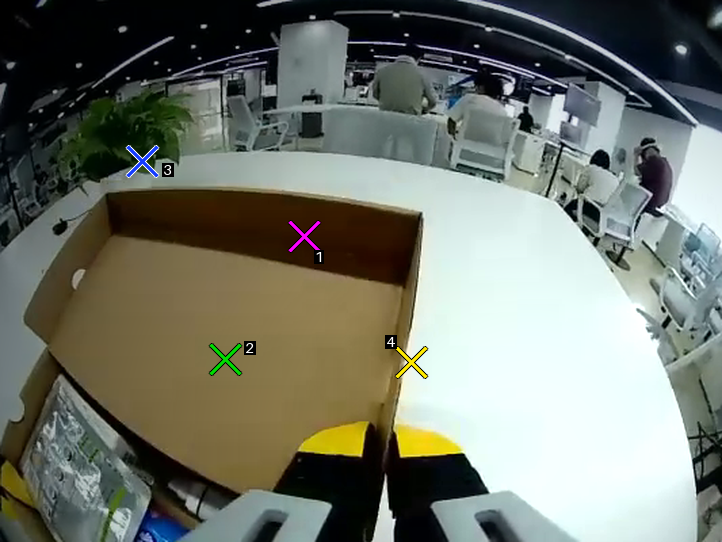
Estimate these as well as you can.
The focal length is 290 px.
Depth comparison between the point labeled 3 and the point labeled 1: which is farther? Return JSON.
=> {"result": "point labeled 3"}
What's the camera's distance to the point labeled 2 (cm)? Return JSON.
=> {"result_cm": 13.9}
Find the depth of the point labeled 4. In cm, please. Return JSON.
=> {"result_cm": 26.9}
